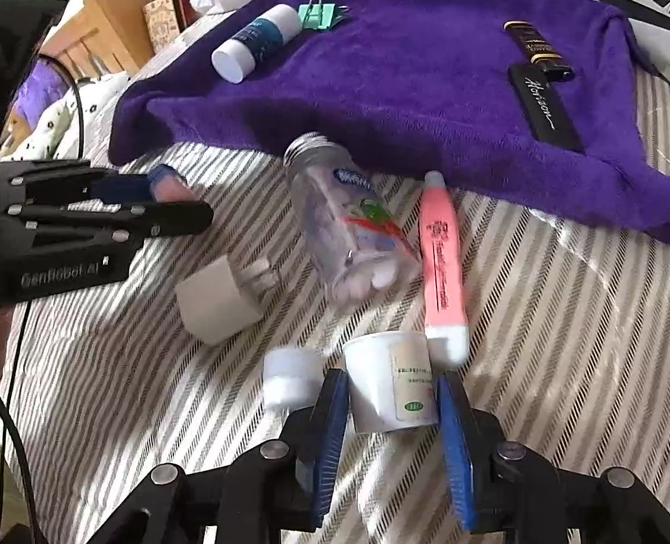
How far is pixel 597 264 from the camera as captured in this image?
0.13 meters

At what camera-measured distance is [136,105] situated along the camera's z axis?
0.23m

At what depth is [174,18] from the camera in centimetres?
61.8

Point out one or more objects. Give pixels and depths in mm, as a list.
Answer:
- white jar [390,389]: 105 mm

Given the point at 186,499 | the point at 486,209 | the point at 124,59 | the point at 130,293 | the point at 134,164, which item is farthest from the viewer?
the point at 124,59

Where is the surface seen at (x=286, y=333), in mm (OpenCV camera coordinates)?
(-21, 26, 156)

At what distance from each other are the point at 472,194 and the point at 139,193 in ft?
0.60

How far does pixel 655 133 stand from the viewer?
14.8cm

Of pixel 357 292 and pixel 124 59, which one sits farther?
pixel 124 59

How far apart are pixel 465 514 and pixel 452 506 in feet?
0.18

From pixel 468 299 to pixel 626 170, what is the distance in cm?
8.4

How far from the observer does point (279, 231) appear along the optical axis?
0.603 feet

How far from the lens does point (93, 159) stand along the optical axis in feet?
1.01

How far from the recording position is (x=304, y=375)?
123 mm

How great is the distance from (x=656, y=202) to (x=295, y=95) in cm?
22.0

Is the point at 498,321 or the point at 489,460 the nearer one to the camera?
the point at 489,460

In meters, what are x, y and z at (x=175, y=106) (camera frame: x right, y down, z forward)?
(-0.114, -0.113, 0.219)

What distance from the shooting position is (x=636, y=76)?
0.17m
